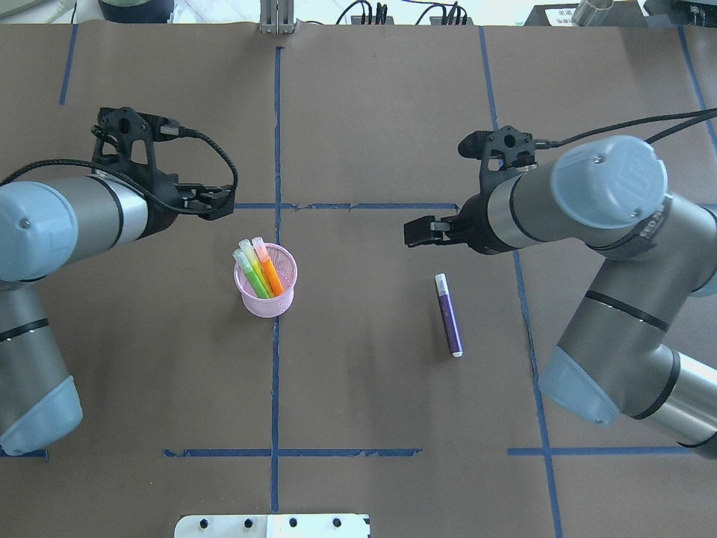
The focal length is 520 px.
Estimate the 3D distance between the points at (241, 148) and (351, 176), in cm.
20.3
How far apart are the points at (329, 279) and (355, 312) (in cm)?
7.0
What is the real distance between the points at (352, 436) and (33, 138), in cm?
74.9
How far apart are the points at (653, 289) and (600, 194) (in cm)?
11.4
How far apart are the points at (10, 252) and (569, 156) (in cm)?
46.3
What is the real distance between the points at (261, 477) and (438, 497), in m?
0.252
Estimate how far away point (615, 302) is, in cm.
47.6
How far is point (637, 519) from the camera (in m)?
0.732
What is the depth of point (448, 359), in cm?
80.6
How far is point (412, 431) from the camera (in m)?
0.768
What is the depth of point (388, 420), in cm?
77.5
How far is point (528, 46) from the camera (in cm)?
102.4
